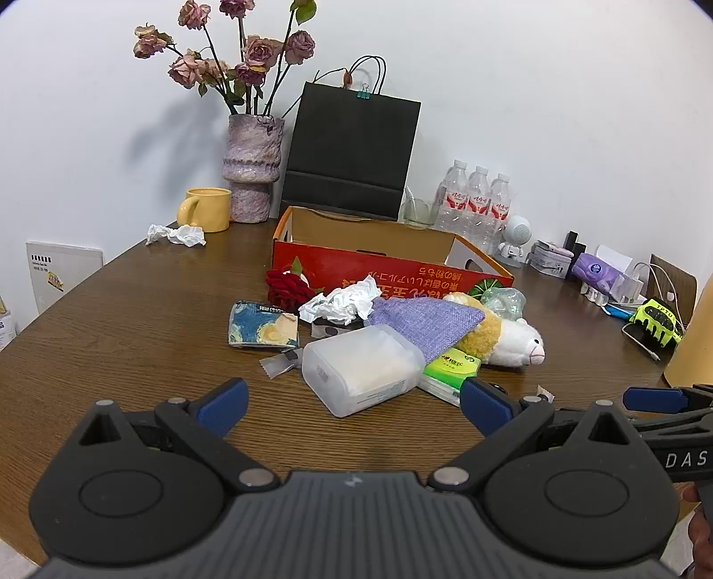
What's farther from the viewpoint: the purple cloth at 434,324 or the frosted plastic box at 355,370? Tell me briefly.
The purple cloth is deeper.
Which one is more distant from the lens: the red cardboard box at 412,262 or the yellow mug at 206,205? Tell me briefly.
I'd go with the yellow mug.
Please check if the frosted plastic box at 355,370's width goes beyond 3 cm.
yep
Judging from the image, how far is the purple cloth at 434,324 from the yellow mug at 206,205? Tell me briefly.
I get 48.5 cm.
